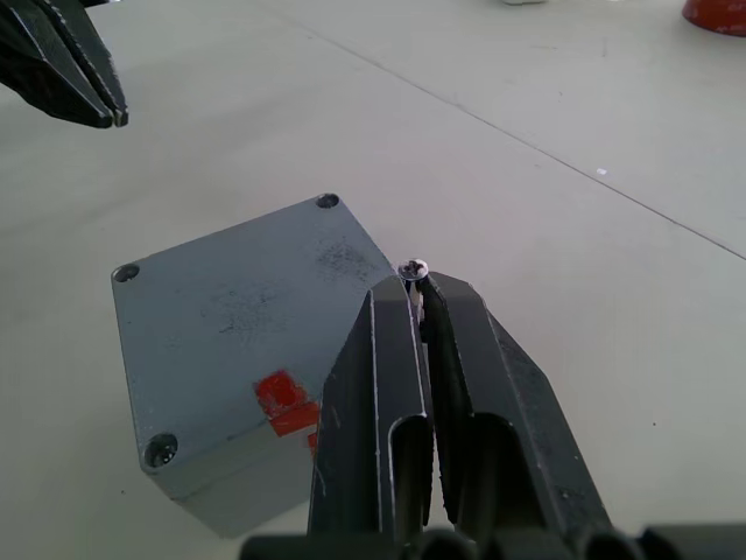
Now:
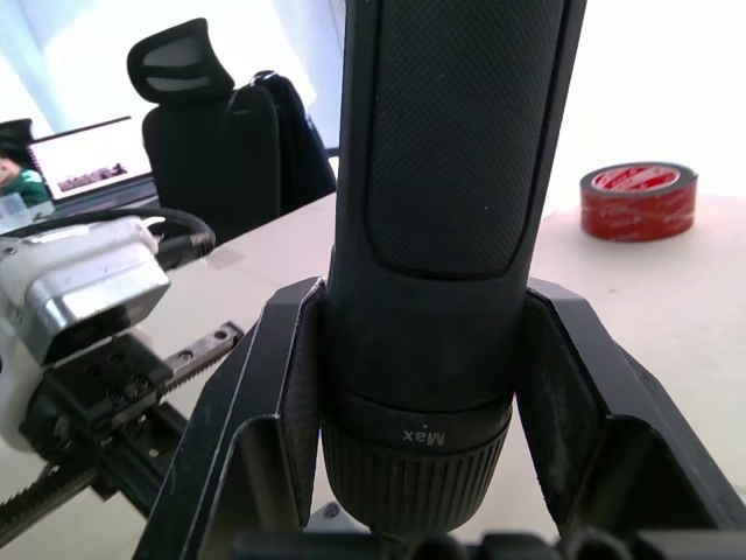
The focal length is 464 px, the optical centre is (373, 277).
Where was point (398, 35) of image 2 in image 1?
moved
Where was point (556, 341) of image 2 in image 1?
on the gripper
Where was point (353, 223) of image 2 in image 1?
moved
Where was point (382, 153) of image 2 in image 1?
moved
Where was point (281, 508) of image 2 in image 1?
on the gripper
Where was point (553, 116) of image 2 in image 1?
out of view
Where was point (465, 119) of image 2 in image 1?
out of view
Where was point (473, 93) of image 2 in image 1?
out of view
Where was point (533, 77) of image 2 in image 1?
out of view
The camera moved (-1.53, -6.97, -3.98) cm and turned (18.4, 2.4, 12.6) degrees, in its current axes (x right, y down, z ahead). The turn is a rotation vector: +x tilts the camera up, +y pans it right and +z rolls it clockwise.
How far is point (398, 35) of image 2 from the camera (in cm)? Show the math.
Same point in image 1: it moved, so can't triangulate
Depth ≈ 6.0 cm
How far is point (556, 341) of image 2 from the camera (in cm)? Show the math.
Same point in image 1: it moves with the camera, so can't triangulate
Depth ≈ 6.9 cm
